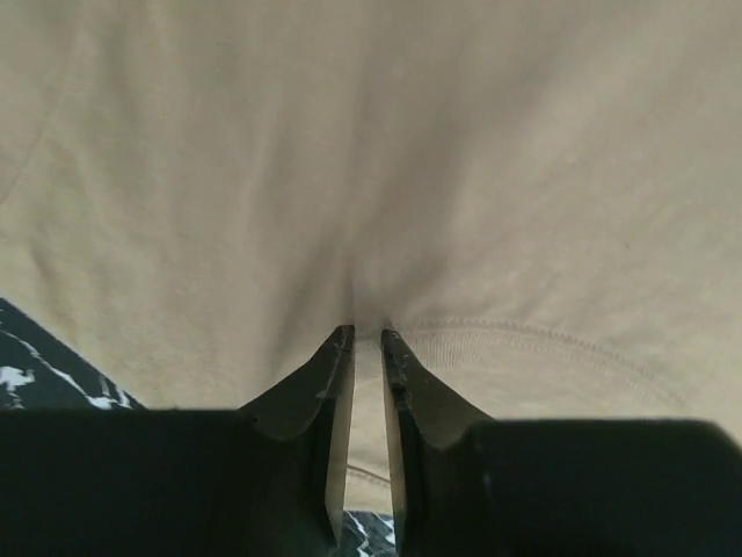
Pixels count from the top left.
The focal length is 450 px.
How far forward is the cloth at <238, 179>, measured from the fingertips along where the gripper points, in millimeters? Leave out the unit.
25
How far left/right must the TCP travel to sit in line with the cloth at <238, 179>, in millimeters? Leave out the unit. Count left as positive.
37
